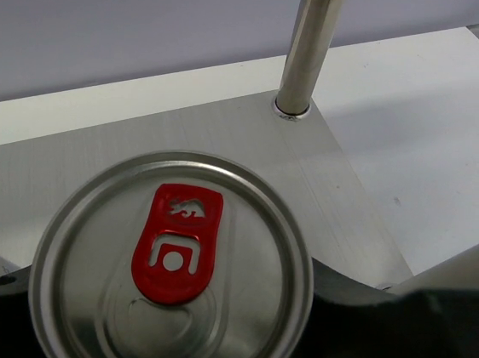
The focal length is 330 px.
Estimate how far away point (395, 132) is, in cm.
32.8
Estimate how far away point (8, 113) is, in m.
0.34
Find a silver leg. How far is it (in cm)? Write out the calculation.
Position in the image: (312, 45)
Edge pixels: (292, 39), (327, 50)
Apparent span = √((327 − 292)² + (50 − 39)²) = 37 px
Physical span ≈ 2.3 cm
Depth = focal length × physical span / apparent span = 330 × 2.3 / 37 = 20.5 cm
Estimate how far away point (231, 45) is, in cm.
36.6
